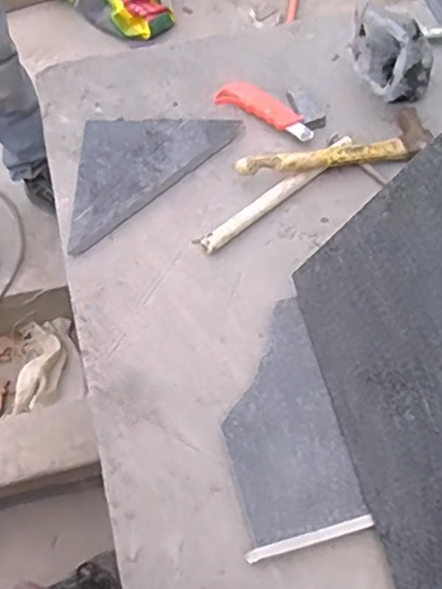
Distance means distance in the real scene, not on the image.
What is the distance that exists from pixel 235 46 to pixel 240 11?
3.560ft

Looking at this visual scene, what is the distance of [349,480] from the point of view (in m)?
0.65

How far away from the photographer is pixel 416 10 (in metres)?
1.04

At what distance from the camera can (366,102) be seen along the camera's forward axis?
3.068 ft

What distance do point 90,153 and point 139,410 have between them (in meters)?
0.35

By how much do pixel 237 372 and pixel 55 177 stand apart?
37.3 centimetres

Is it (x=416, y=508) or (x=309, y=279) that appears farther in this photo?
(x=309, y=279)

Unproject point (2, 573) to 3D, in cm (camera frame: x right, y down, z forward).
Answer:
(-45.5, 58.1, 132.1)

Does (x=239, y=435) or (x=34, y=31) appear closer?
(x=239, y=435)

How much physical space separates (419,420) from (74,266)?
43.6 cm

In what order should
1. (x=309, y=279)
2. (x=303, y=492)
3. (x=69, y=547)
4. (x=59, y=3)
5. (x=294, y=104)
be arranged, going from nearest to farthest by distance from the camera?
(x=303, y=492) → (x=309, y=279) → (x=294, y=104) → (x=69, y=547) → (x=59, y=3)

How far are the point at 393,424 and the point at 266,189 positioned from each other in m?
0.35

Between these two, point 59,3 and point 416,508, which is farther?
point 59,3

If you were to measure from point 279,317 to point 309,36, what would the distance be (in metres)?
0.50

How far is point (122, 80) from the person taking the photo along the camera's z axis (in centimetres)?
93.5

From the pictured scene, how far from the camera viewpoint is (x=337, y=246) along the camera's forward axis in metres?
0.68

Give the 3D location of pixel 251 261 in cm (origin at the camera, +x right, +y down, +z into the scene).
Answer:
(3.8, -4.1, 79.7)

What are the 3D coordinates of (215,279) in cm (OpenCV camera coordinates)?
(-0.7, -1.8, 78.2)

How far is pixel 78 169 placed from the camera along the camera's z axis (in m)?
0.84

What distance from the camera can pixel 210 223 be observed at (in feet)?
2.66

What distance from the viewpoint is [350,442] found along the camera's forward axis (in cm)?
65.6

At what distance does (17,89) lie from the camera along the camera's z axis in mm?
1115

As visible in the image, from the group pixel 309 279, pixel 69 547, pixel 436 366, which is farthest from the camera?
pixel 69 547
